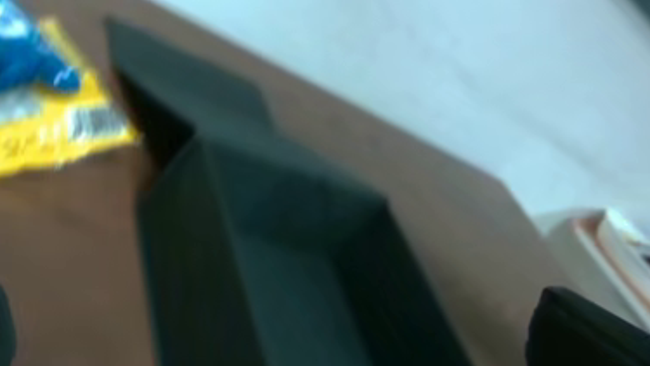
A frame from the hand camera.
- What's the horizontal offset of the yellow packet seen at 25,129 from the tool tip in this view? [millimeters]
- Close to 141 millimetres to the left.
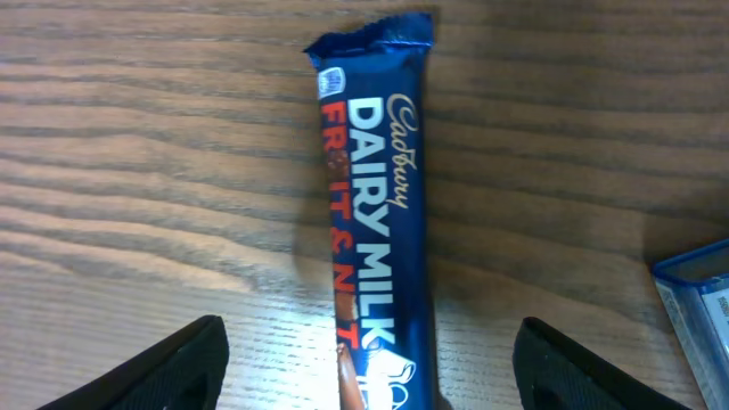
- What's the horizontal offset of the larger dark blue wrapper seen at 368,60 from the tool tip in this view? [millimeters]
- Close to 1 millimetre to the right.
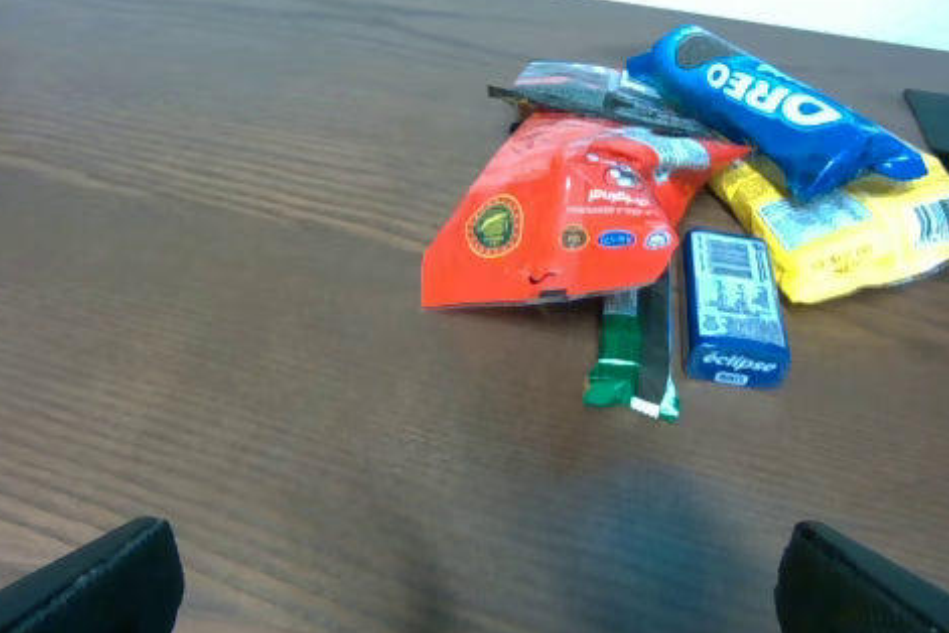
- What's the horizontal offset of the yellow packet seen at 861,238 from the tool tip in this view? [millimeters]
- Close to 177 millimetres to the right.
